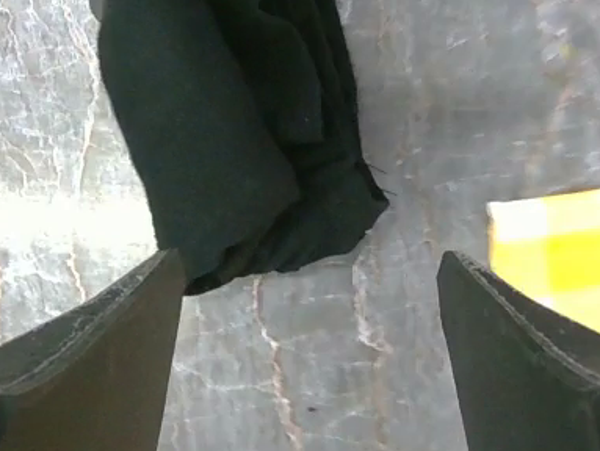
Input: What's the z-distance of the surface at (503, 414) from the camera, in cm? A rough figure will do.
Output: around 10 cm
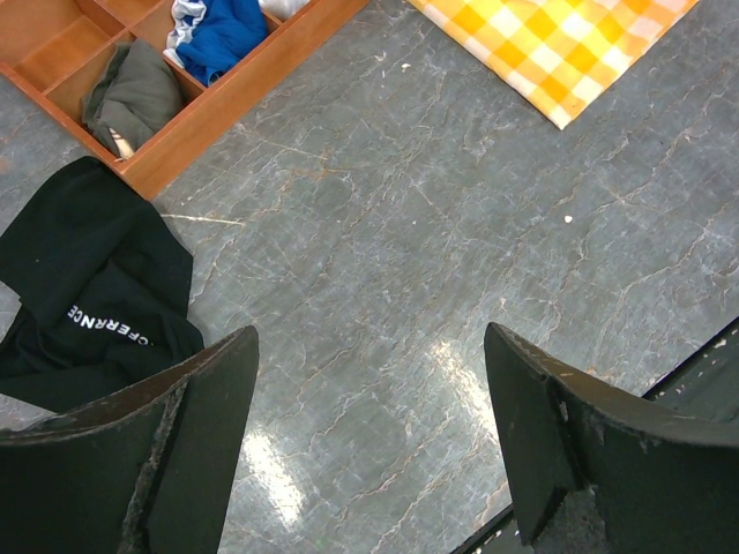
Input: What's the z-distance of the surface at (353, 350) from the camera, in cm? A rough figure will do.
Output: around 35 cm
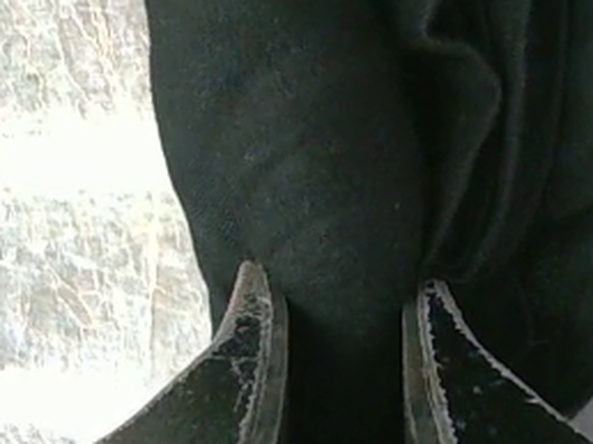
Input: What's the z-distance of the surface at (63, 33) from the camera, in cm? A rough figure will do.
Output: around 20 cm
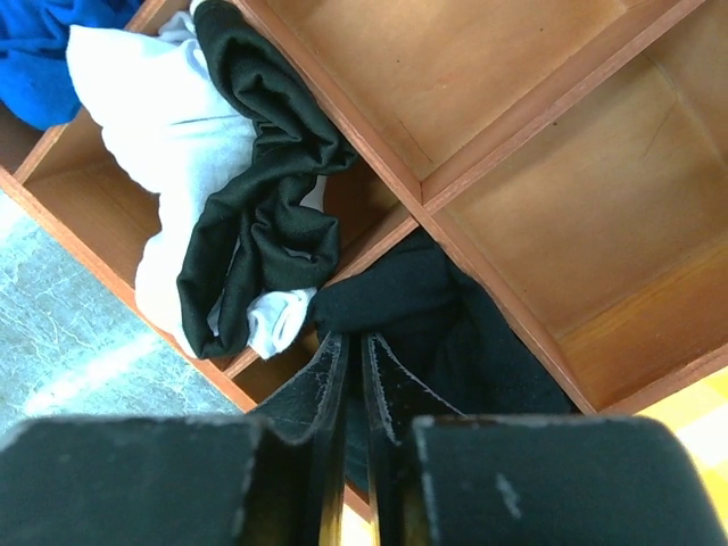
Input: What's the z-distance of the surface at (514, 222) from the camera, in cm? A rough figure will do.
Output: around 16 cm
